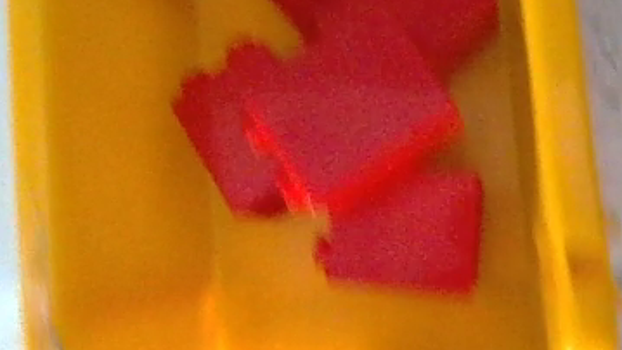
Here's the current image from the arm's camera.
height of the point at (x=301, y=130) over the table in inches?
2.6 in.
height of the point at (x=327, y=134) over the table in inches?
2.6 in.
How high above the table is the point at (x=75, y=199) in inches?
2.9 in.
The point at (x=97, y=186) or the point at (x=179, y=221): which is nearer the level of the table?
The point at (x=179, y=221).
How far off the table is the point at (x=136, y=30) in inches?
1.8 in.
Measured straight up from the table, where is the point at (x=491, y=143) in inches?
0.0 in.
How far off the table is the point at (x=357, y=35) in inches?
2.6 in.
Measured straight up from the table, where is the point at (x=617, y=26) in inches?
0.0 in.
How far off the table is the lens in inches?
8.2 in.
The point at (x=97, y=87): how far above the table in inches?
2.6 in.
